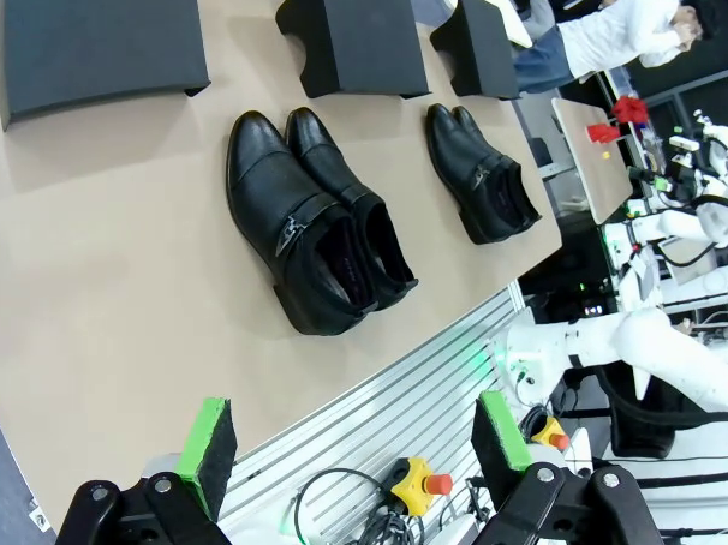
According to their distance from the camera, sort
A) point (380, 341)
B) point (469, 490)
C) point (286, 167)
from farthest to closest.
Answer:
point (469, 490)
point (380, 341)
point (286, 167)

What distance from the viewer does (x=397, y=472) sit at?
0.711m

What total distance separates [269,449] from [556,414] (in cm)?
263.0

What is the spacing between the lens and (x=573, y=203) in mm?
3334

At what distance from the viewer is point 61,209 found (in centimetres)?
34.2

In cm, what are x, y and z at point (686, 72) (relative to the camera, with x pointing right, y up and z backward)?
(301.8, 189.2, -295.8)

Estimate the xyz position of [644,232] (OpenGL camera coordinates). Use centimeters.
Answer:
(128.2, 19.2, -170.2)

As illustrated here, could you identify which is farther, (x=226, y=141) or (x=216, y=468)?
(x=226, y=141)

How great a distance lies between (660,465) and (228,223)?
2.959 metres

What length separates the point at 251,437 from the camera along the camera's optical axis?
428 millimetres

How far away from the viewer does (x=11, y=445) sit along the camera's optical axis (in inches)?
10.46

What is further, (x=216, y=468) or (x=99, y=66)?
(x=99, y=66)

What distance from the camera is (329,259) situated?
1.499ft

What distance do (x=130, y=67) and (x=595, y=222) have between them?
1.943 meters

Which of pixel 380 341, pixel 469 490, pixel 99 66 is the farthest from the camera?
pixel 469 490

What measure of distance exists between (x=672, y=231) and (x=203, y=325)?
6.353ft

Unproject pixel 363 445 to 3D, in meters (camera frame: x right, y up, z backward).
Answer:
(0.000, -0.293, -0.698)

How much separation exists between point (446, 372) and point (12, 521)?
1060mm

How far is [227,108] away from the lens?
49.2 centimetres

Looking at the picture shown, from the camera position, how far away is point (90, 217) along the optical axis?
361mm

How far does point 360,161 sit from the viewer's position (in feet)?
2.058

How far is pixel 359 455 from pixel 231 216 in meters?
0.453

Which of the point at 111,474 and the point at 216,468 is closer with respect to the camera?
the point at 216,468
